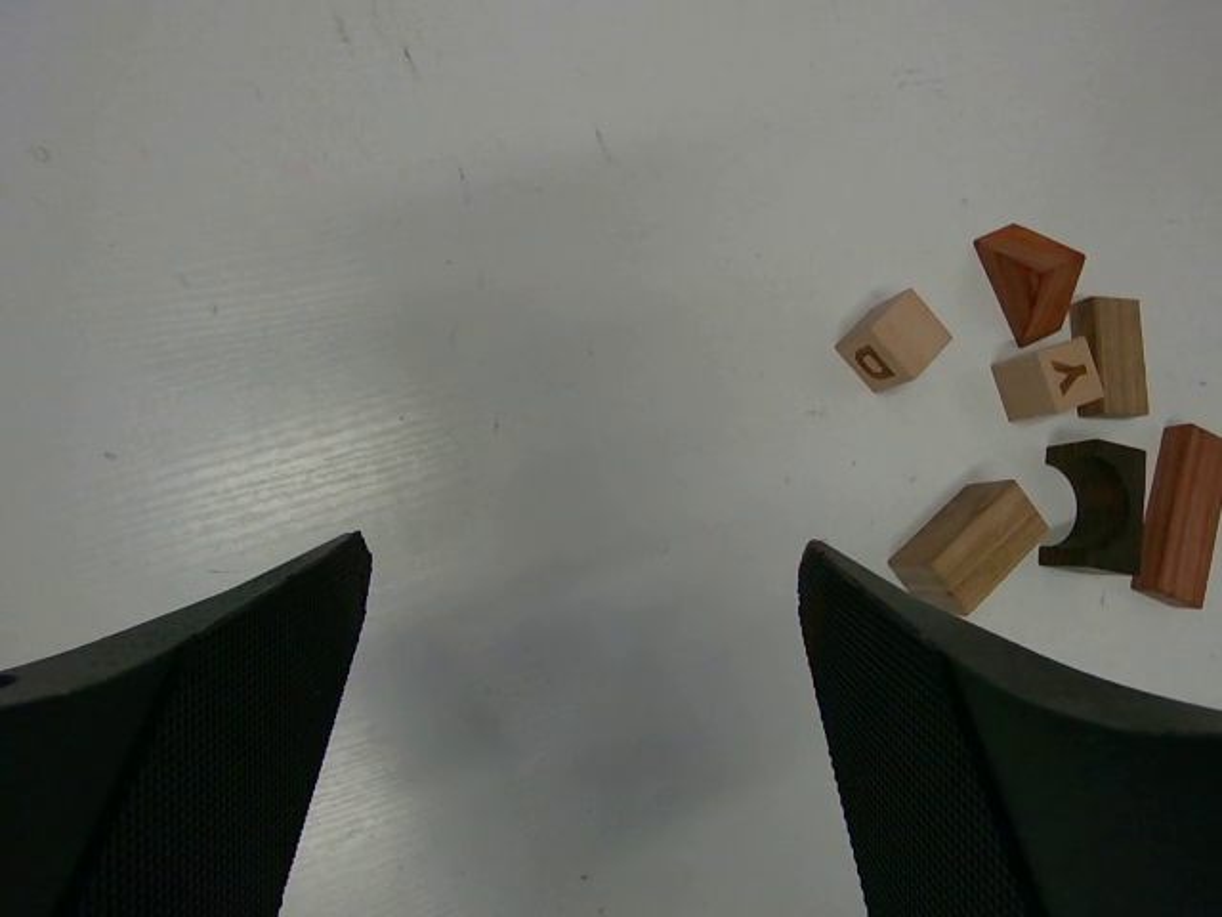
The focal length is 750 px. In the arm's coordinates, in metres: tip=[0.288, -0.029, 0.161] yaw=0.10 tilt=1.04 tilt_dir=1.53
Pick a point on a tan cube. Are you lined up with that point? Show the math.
Tan cube: at (902, 335)
Where the gripper would land if lowered straight down: (508, 559)
Offset right in the image: about 0.163 m
Offset up in the image: about 0.098 m
Image right, in the arm's axes = (cos(yaw), sin(yaw)) = (cos(0.10), sin(0.10)) = (0.995, 0.100)
Image up, in the arm's axes = (-sin(yaw), cos(yaw)) = (-0.100, 0.995)
Move = offset right * image right + offset up * image up = 0.163 * (0.995, 0.100) + 0.098 * (-0.100, 0.995) = (0.152, 0.114) m
New position = tip + move = (0.288, -0.029) + (0.152, 0.114) = (0.440, 0.085) m
Length of the move = sqrt(0.152^2 + 0.114^2) = 0.190 m
Lined up (within 0.02 m)? 0.190 >= 0.02, so no
